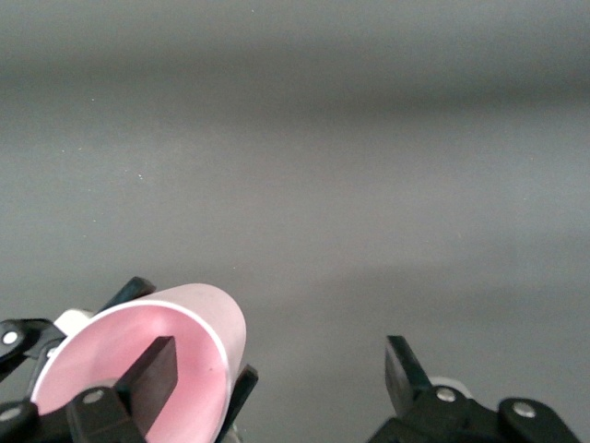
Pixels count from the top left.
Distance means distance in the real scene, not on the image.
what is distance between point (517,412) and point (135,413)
Straight-line distance, point (517,412) to point (135,413): 0.114 m.
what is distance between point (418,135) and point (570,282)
Straight-line distance, point (418,135) to point (570,282): 0.255 m.
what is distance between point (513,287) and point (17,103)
Straight-line distance, point (513,287) to point (17,103): 0.649 m.
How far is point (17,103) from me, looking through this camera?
Along the camera's viewing axis, point (17,103) is 0.439 m out.
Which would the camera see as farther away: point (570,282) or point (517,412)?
Of the two, point (570,282) and point (517,412), the farther is point (570,282).
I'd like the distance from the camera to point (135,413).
The camera depth at point (135,413) is 0.115 m.
